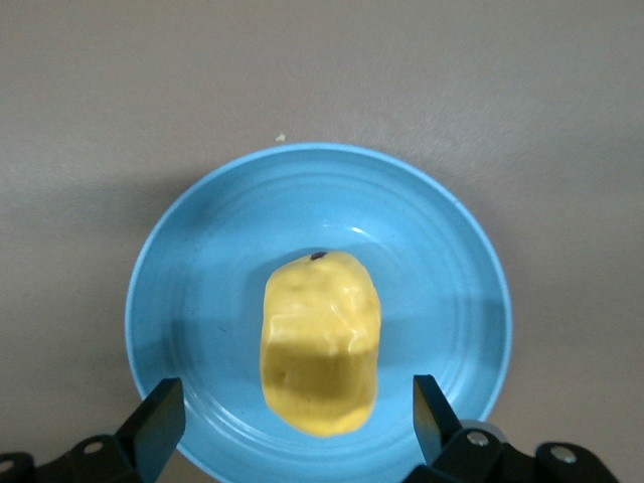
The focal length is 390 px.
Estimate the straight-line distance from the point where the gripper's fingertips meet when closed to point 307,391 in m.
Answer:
0.008

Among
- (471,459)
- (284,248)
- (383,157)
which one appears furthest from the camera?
(284,248)

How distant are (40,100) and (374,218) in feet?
0.611

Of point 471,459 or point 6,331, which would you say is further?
point 6,331

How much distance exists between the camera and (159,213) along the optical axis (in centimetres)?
21.1

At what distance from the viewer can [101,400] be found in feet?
0.758

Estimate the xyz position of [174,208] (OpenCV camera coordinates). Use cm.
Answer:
(-7.3, -1.7, 19.0)

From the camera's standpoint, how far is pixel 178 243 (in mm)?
199

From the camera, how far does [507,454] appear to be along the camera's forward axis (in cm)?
10.1

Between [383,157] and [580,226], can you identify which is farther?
[580,226]

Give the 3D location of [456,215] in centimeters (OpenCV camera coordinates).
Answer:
(6.3, -1.3, 18.7)

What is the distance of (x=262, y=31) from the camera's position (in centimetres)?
19.5

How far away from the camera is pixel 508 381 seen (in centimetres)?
22.3

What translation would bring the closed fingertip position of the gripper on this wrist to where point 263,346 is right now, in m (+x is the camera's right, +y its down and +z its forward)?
(-0.016, -0.014, 0.009)

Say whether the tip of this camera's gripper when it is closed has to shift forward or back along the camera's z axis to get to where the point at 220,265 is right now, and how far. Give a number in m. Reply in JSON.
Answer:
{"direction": "forward", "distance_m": 0.043}

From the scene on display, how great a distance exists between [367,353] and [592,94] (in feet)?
0.567

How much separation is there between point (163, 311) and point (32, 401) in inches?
4.35

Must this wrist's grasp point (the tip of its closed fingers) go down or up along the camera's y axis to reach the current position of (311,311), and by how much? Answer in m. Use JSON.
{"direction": "up", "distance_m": 0.031}

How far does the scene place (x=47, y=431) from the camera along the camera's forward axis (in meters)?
0.235

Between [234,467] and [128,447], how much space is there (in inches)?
4.96

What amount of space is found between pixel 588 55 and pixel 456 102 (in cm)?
6.8

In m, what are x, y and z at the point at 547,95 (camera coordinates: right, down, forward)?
(0.114, -0.076, 0.197)

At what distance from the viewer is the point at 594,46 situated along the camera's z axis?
19.3 centimetres

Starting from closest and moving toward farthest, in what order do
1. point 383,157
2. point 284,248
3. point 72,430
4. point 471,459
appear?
point 471,459, point 383,157, point 284,248, point 72,430

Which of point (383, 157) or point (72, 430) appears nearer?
point (383, 157)

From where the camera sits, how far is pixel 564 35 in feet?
0.630

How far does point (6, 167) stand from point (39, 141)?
0.079 ft
